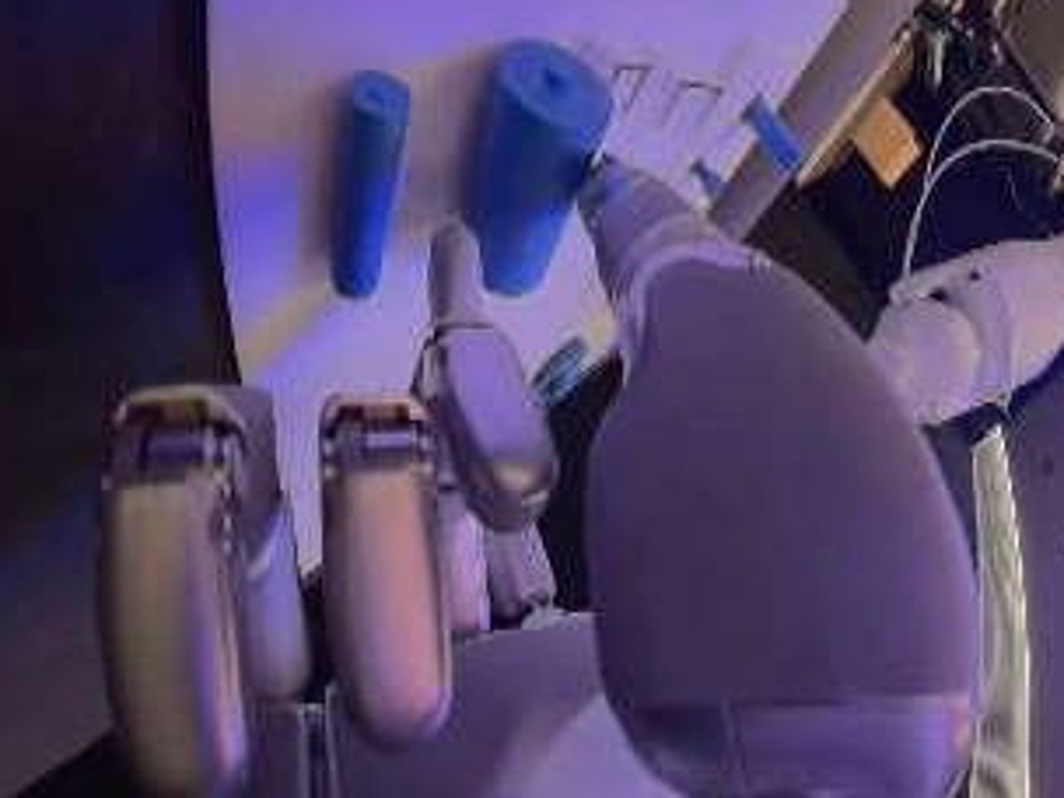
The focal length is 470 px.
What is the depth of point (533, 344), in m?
0.314
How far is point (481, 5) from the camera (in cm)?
10.4
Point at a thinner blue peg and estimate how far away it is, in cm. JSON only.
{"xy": [369, 180], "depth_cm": 9.5}
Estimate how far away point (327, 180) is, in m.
0.107
